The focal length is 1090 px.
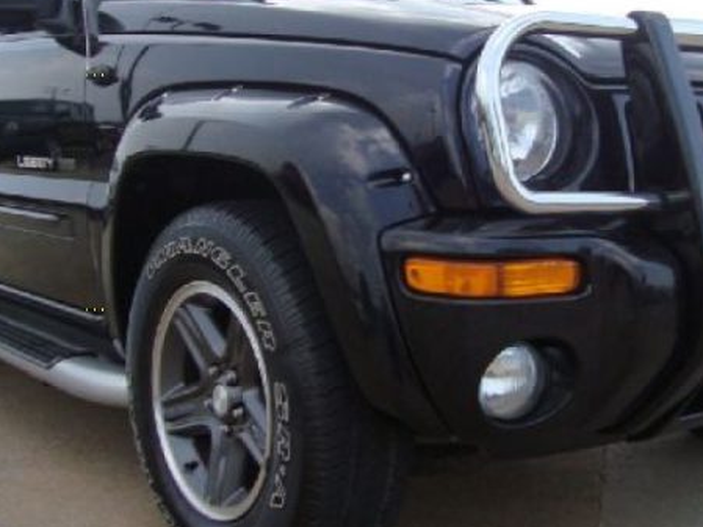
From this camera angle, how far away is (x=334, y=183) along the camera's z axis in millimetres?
2199

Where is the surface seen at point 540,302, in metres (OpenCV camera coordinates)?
(0.36, 0.07, 2.07)

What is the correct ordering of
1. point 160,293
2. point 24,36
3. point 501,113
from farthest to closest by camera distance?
point 24,36 > point 160,293 > point 501,113

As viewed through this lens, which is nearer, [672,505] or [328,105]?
[328,105]

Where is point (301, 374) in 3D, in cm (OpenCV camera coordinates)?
(-11, 24, 233)

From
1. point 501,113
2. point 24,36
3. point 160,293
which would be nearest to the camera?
point 501,113

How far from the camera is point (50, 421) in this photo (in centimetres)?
414

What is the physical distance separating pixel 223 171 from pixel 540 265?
0.91 metres

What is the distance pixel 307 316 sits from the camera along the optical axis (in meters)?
2.34

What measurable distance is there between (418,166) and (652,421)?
73 cm

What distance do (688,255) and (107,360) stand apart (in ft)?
6.13

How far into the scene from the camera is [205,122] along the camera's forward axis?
2.50 metres

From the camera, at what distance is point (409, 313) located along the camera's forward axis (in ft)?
7.00

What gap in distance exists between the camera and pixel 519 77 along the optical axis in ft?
7.21

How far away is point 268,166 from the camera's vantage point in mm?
2321

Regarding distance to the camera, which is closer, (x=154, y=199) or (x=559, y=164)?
(x=559, y=164)

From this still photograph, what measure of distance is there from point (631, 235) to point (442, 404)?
503 mm

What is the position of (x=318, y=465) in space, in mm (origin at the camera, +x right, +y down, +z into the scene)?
(-69, 427, 2336)

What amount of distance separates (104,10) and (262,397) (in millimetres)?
1252

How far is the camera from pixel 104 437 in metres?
3.92

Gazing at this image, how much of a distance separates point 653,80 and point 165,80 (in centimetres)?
125

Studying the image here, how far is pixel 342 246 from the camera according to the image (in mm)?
2192

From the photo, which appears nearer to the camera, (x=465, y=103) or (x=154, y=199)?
(x=465, y=103)
